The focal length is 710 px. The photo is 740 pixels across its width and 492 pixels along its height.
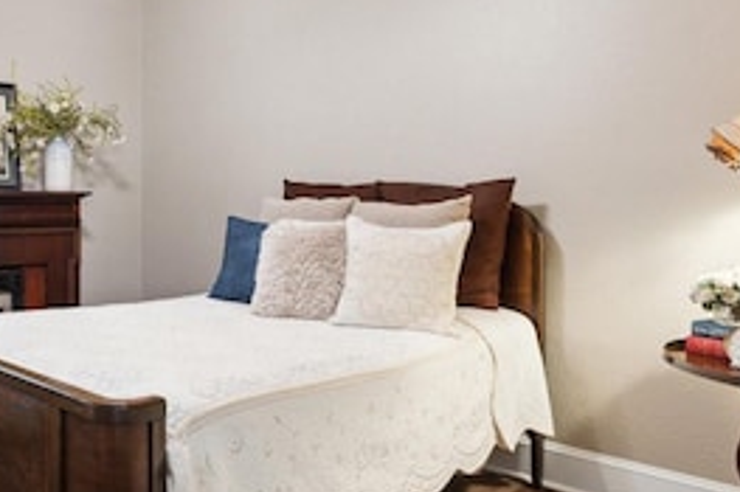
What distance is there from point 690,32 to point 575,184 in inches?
26.3

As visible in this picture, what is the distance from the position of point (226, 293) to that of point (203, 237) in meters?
1.13

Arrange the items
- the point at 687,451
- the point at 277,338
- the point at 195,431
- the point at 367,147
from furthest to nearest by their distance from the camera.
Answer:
1. the point at 367,147
2. the point at 687,451
3. the point at 277,338
4. the point at 195,431

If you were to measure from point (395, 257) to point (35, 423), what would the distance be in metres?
1.56

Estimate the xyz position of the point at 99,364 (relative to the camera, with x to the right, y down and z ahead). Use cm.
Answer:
(-76, 33, 189)

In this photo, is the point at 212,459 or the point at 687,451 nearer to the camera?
the point at 212,459

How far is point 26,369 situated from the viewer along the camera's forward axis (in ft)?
5.64

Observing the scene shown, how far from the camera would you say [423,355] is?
247 cm

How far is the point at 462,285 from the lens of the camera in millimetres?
3161

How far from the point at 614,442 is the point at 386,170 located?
4.91ft

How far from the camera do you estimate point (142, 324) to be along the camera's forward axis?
8.44 feet

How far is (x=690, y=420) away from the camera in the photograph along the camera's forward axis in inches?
120

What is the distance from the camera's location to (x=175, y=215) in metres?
4.57

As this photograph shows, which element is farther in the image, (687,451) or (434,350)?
(687,451)

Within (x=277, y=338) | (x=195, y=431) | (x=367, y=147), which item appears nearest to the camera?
(x=195, y=431)

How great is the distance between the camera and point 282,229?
3.16 metres

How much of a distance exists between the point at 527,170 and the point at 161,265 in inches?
98.0

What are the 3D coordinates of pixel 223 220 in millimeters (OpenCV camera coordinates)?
(-922, -155, 4314)

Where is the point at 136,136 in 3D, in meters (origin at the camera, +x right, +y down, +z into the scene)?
(-1.63, -0.76, 4.70)

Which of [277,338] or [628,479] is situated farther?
[628,479]

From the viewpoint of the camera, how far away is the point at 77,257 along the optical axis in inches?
158

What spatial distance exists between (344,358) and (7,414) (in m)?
1.00

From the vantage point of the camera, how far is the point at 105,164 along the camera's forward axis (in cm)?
452
